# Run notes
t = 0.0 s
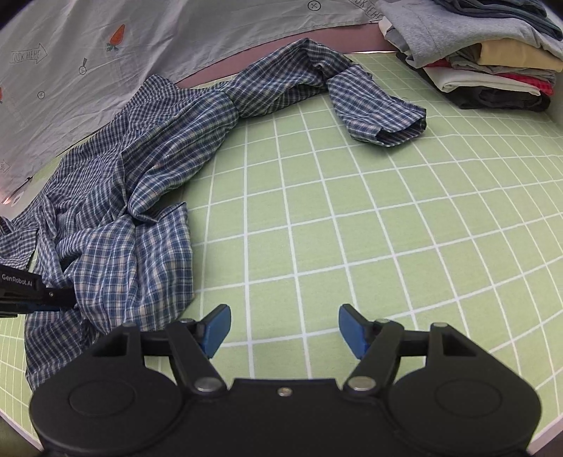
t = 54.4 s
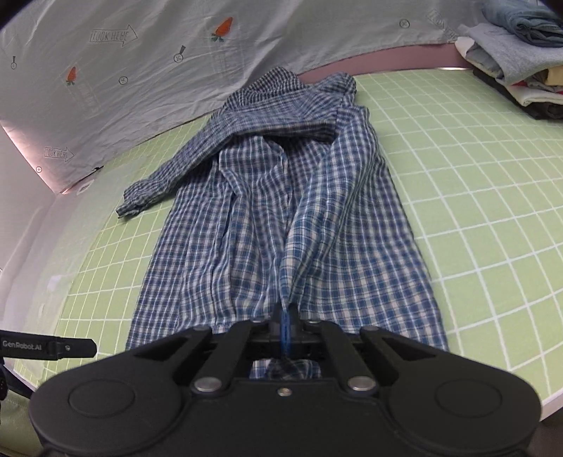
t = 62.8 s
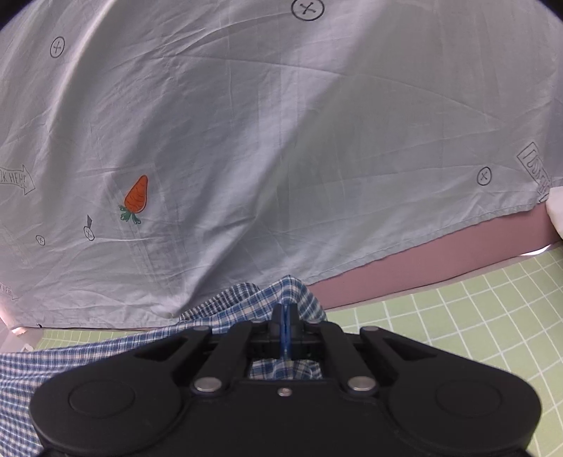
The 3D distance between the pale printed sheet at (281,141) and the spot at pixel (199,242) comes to 6.0 in.
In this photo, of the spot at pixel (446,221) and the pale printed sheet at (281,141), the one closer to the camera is the pale printed sheet at (281,141).
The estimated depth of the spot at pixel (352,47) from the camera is 6.9 in.
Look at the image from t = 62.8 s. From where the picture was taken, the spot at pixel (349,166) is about 10.3 in away.
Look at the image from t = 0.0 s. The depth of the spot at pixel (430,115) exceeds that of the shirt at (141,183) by 2.0 in.
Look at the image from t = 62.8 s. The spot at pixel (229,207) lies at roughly 10.8 in from the camera.
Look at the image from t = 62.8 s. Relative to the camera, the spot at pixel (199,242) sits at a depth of 11.8 in.
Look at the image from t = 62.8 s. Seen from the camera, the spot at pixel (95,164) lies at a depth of 9.5 in.
